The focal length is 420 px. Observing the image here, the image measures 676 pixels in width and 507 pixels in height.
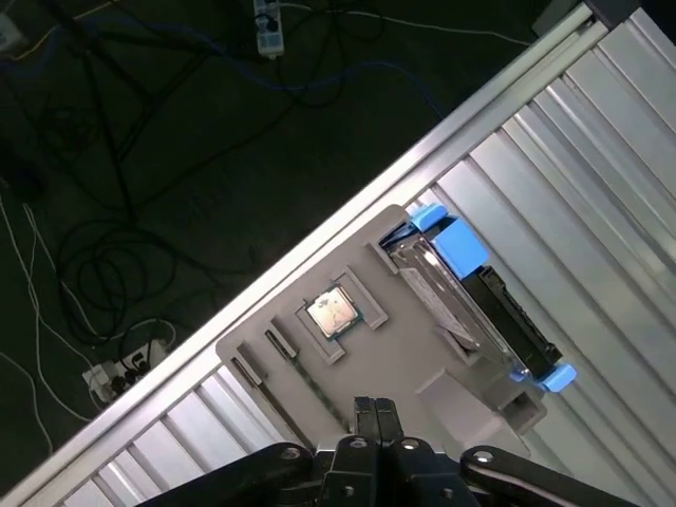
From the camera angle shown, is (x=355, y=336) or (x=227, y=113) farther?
(x=227, y=113)

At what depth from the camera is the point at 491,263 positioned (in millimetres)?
377

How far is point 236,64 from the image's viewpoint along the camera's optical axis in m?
1.225

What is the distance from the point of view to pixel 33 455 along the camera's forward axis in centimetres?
120.7

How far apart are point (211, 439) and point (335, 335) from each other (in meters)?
0.147

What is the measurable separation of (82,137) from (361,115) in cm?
82.3

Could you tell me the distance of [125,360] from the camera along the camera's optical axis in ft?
3.866

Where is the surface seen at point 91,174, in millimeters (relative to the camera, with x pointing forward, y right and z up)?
(1213, -722, 246)

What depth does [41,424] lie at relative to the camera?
1.211m

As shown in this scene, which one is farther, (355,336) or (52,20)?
(52,20)

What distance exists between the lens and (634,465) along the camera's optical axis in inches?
14.64

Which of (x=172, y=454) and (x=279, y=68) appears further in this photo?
(x=279, y=68)

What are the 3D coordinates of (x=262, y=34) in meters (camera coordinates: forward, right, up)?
(1.212, -0.220, 0.656)

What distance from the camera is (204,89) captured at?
48.06 inches

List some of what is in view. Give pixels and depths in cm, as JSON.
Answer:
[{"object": "slatted table", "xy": [592, 158], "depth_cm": 38.1}, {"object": "grey tray", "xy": [349, 364], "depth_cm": 36.4}, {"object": "disk", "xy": [465, 301], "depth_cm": 22.5}]

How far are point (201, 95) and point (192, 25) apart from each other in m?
0.212

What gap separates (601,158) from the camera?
38.1 cm

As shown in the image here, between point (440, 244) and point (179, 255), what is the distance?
111.7 centimetres
